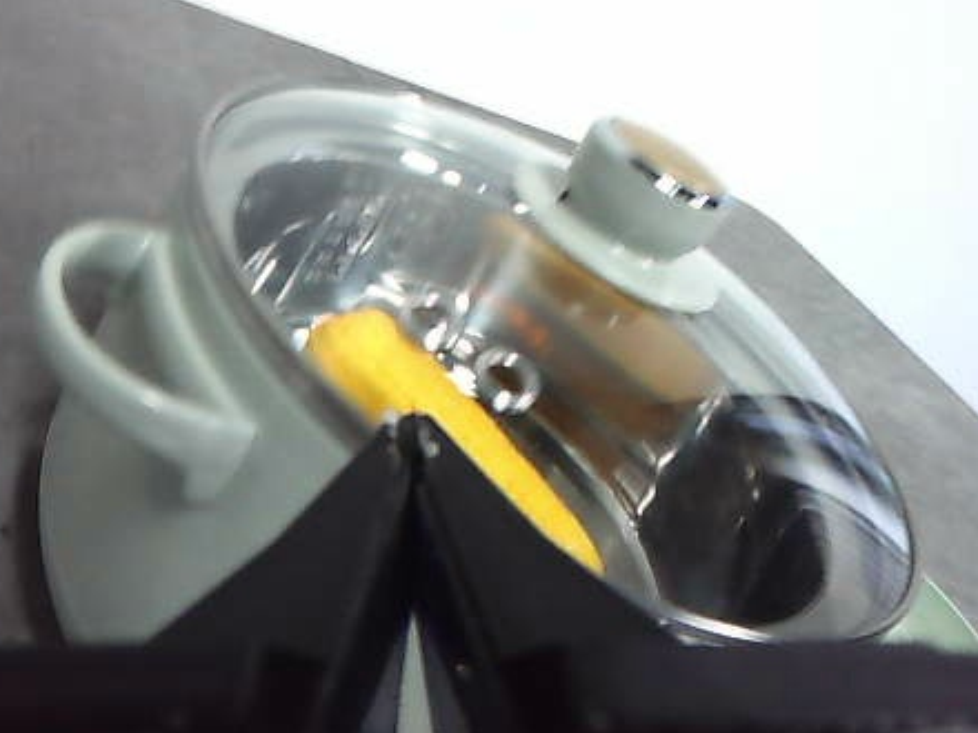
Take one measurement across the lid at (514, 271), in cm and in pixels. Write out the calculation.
Physical size ≈ 24.1 cm
Opposite edges: (270, 94), (912, 560)
Apparent size = √((912 − 270)² + (560 − 94)²) = 793 px
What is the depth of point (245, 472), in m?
0.220
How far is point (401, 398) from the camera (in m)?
0.323
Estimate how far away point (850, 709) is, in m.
0.053
